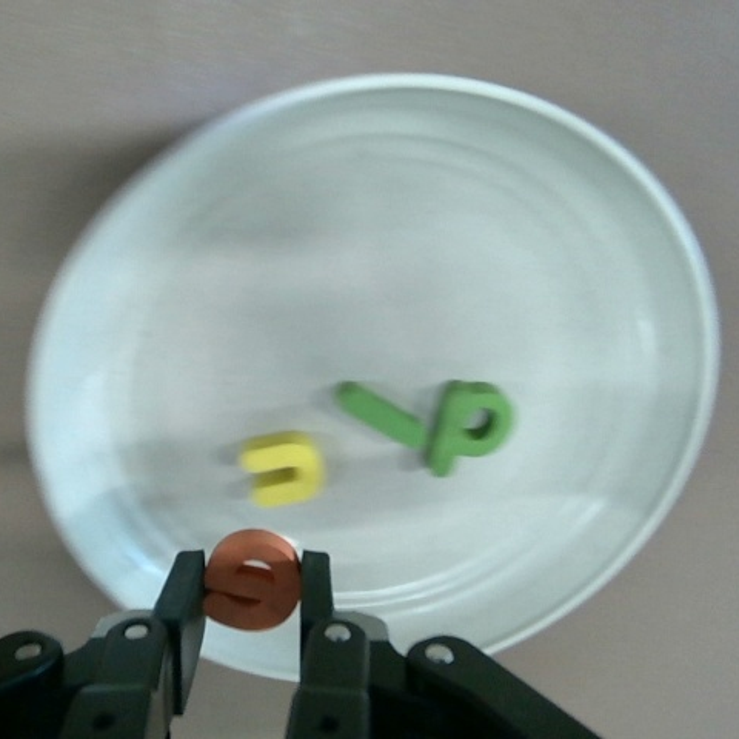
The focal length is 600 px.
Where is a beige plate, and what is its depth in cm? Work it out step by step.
Position in the image: (567, 185)
Edges: (46, 305), (711, 405)
Apparent size = sqrt((711 - 46)^2 + (405 - 305)^2) = 672 px
Actual size ≈ 19.1 cm
Distance = focal length * actual size / apparent size = 600 * 19.1 / 672 = 17.1 cm
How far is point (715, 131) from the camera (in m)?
0.169
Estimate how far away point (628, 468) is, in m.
0.195
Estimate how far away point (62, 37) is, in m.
0.150
